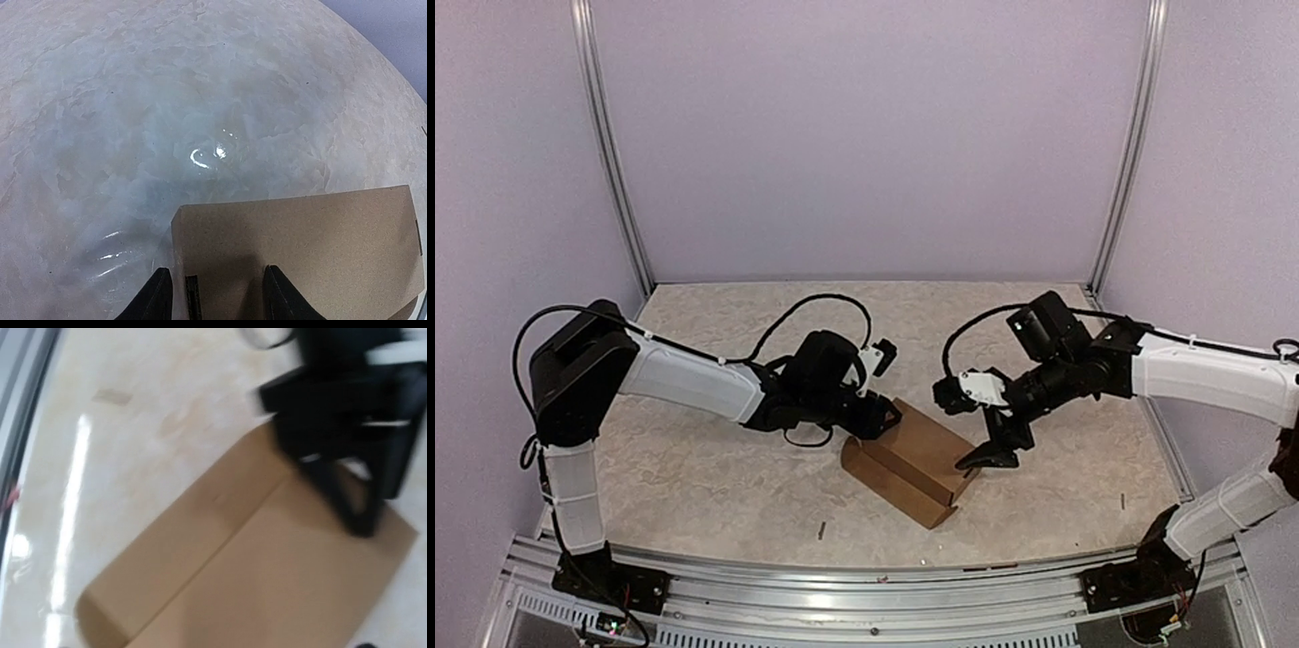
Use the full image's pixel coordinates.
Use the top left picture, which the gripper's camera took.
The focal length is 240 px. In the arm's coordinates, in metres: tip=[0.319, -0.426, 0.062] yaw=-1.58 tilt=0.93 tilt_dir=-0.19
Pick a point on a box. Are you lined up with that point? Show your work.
Box: pixel (300, 246)
Where the gripper would land if lowered straight down: (217, 276)
Gap right in the image ≈ 0.040 m
Gap up in the image ≈ 0.011 m
Image right, in the arm's axes = (cos(yaw), sin(yaw)) = (cos(-1.58), sin(-1.58)) = (-0.009, -1.000)
Image up, in the arm's axes = (-sin(yaw), cos(yaw)) = (1.000, -0.009)
Move = gap right × image right + gap up × image up = 0.040 × (-0.009, -1.000) + 0.011 × (1.000, -0.009) = (0.011, -0.040) m
Target = tip + move = (0.319, -0.426) + (0.011, -0.040) = (0.330, -0.466) m
Distance to move = √(0.011² + (-0.040)²) = 0.041 m
Lined up (within 0.02 m)? 0.041 ≥ 0.02, so no
